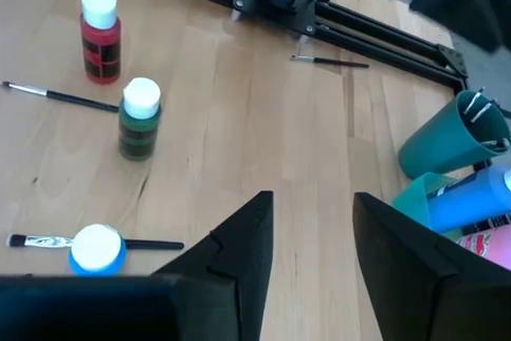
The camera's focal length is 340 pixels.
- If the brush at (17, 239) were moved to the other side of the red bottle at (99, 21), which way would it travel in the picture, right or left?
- Right
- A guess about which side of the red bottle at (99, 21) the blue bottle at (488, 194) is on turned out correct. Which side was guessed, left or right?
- Right
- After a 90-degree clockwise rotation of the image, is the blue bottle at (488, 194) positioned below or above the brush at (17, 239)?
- Below
